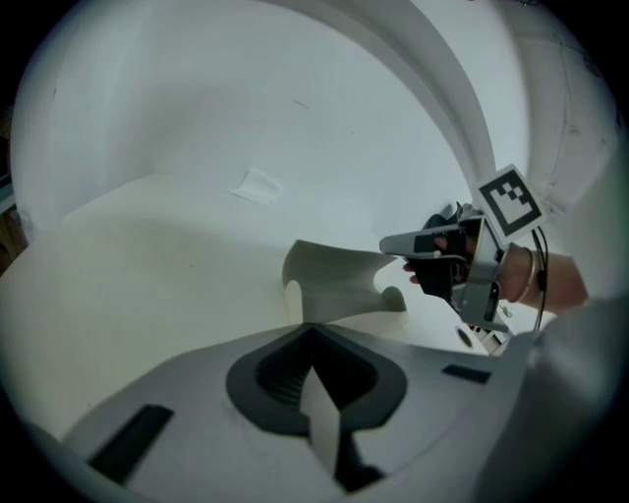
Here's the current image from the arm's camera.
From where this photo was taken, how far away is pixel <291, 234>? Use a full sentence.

The camera sees pixel <291, 234> at a depth of 28.2 centimetres.

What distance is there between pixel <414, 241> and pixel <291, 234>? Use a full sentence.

The distance of pixel <414, 241> from pixel <291, 234> is about 20.7 centimetres.

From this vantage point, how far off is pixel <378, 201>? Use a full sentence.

The camera sees pixel <378, 201> at a depth of 55.6 centimetres.

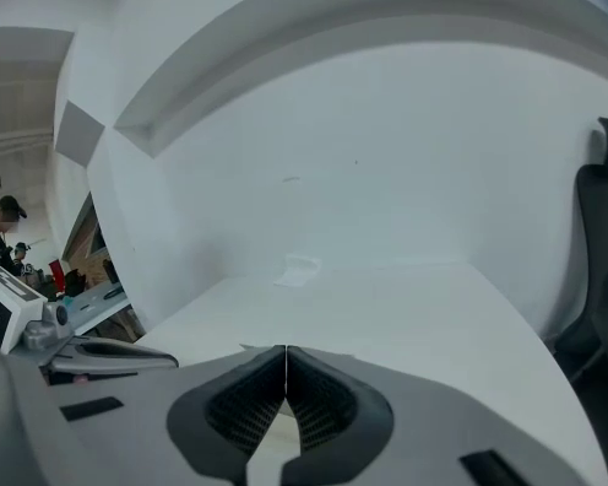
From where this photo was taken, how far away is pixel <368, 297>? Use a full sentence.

The camera sees pixel <368, 297> at a depth of 37.4 centimetres.

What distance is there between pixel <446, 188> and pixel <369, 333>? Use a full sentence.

The distance of pixel <446, 188> from pixel <369, 333> is about 36.6 centimetres.

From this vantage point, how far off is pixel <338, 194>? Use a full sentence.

The camera sees pixel <338, 194> at a depth of 45.5 centimetres.

